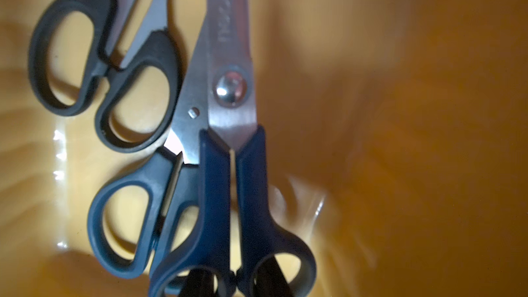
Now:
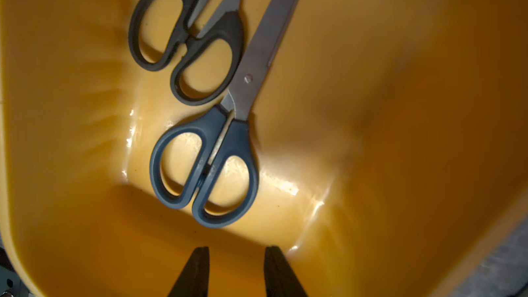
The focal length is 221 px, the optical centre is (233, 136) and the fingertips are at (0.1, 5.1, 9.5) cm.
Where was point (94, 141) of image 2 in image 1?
[8, 212]
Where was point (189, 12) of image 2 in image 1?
[104, 36]
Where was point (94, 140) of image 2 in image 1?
[9, 211]
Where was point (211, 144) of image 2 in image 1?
[160, 197]
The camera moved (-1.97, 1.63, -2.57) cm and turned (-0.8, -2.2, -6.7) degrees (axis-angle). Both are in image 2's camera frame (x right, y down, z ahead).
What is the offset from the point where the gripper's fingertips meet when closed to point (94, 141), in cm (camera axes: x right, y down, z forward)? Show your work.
Same point in image 1: (8, 212)
Lens distortion: small
Without the rotation = (8, 212) rotated by (0.8, 2.2, 6.7) degrees = (19, 181)
Parallax in x = 19 - 94 = -75 px
Pixels from centre = 19 - 233 = -214 px
Depth = (focal length * move right - pixels from centre * move ahead) / parallax = (221 * (-1.97) - (-214) * (-2.57)) / (-75) = (-435.37 - 549.98) / (-75) = -985.35 / (-75) = 13.1 cm
Right of the camera = (x - centre x) * depth / focal length = (94 - 233) * 13.1 / 221 = -8.2 cm
Down from the camera = (y - centre y) * depth / focal length = (141 - 136) * 13.1 / 221 = 0.3 cm
Offset = (right, down, depth) - fingertips = (-8.2, 0.3, 13.1) - (0.1, 5.1, 9.5) = (-8.3, -4.8, 3.6) cm
Between the fingers? no
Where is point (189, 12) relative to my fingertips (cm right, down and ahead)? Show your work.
Same point in image 1: (104, 36)
Lens distortion: small
Without the rotation = (104, 36) rotated by (0.8, 2.2, 6.7) degrees = (127, 21)
Parallax in x = 127 - 189 = -62 px
Pixels from centre = 127 - 233 = -106 px
Depth = (focal length * move right - pixels from centre * move ahead) / parallax = (221 * (-1.97) - (-106) * (-2.57)) / (-62) = (-435.37 - 272.42) / (-62) = -707.79 / (-62) = 11.4 cm
Right of the camera ≈ -2.3 cm
Down from the camera ≈ -5.9 cm
Offset = (right, down, depth) - fingertips = (-2.3, -5.9, 11.4) - (0.1, 5.1, 9.5) = (-2.4, -11.0, 1.9) cm
Between the fingers? no
